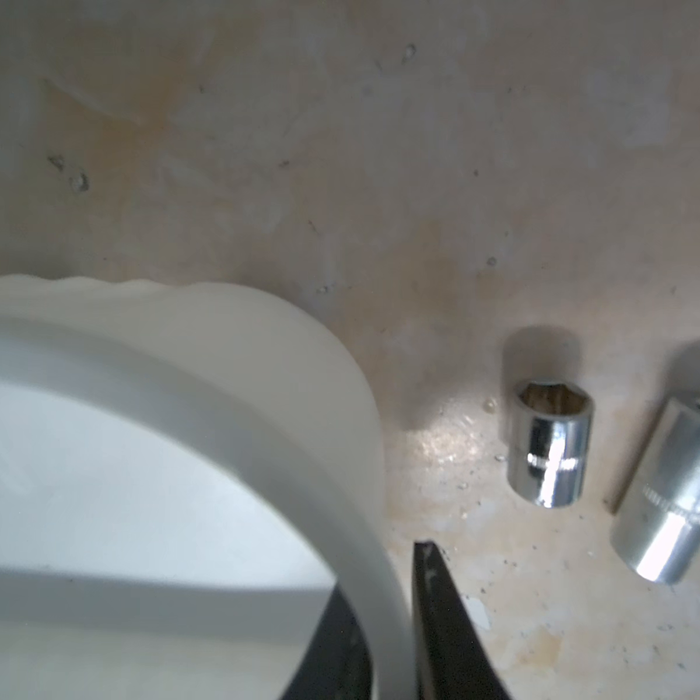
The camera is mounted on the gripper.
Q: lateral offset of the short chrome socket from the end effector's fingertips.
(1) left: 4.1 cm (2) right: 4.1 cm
(2)
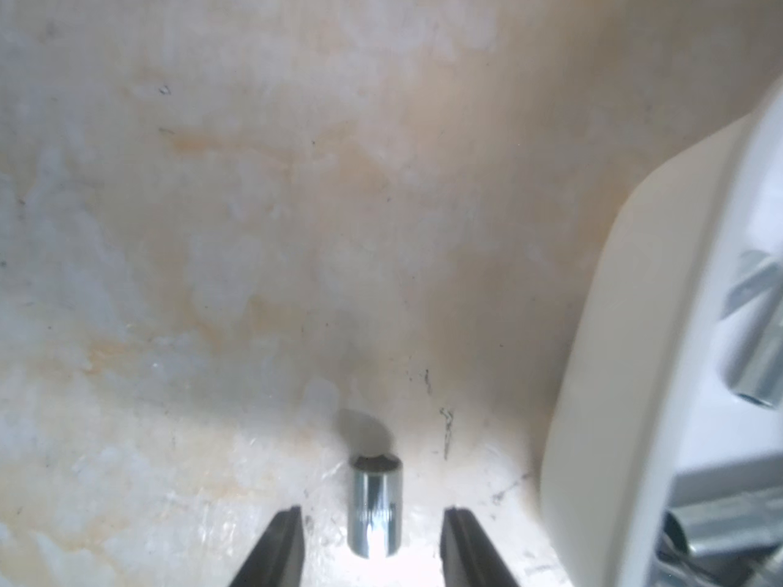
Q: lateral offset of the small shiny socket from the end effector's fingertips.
Left: 0.2 cm
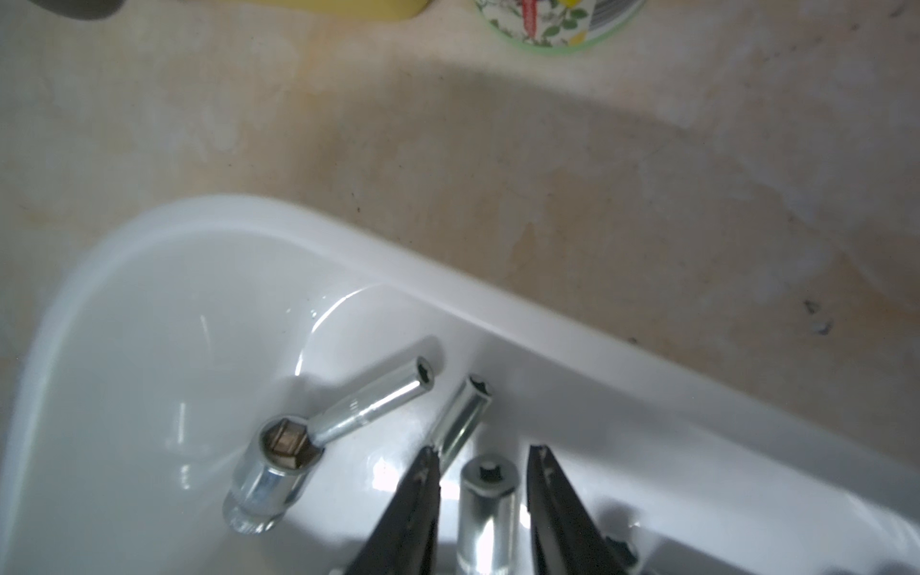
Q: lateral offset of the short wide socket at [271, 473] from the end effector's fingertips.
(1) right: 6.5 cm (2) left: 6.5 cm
(2)
